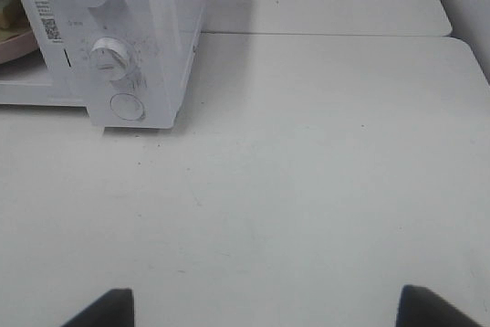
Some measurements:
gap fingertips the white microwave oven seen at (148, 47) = 39 centimeters
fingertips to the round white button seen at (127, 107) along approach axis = 41 centimeters
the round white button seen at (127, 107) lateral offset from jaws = left 14 centimeters
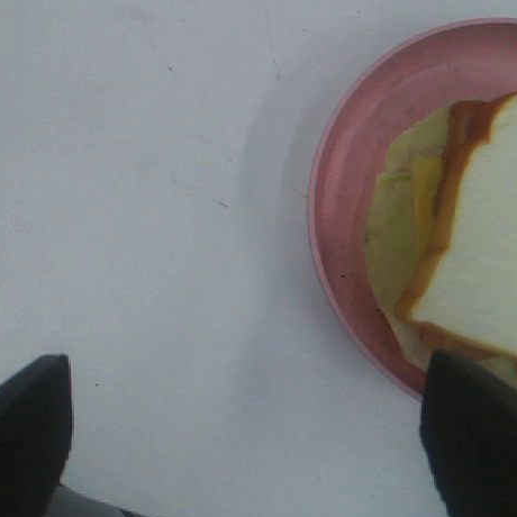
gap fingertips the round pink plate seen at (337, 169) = 20 centimeters
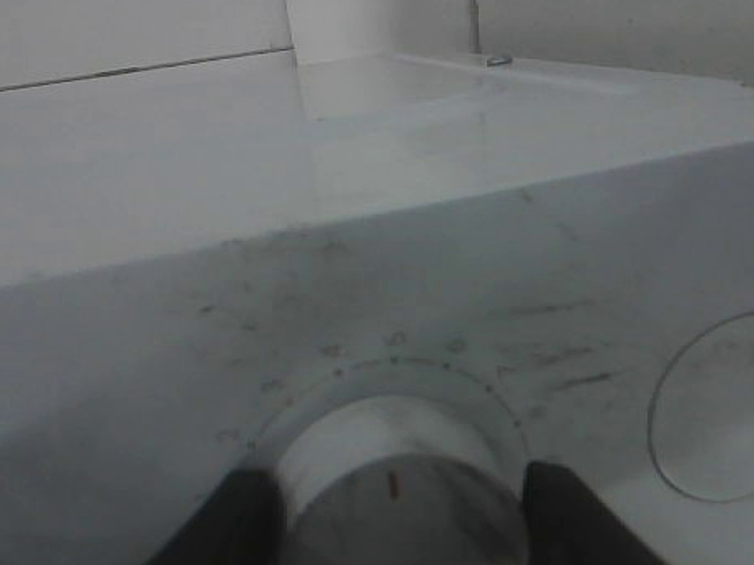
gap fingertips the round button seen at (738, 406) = 6 centimeters
